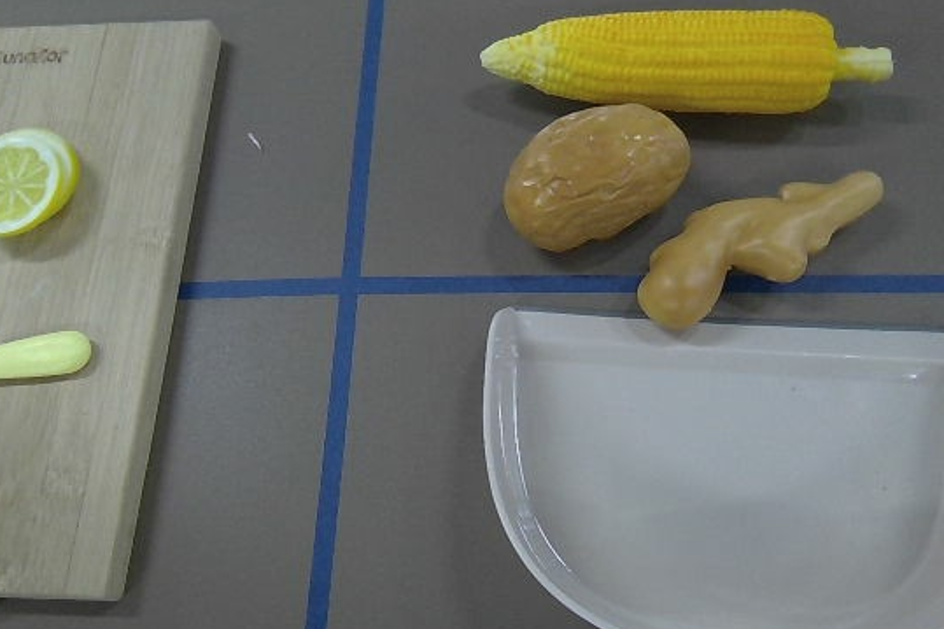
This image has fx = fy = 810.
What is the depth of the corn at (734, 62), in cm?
41.5
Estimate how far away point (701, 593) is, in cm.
36.7
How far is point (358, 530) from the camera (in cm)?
39.1
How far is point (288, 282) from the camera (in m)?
0.436
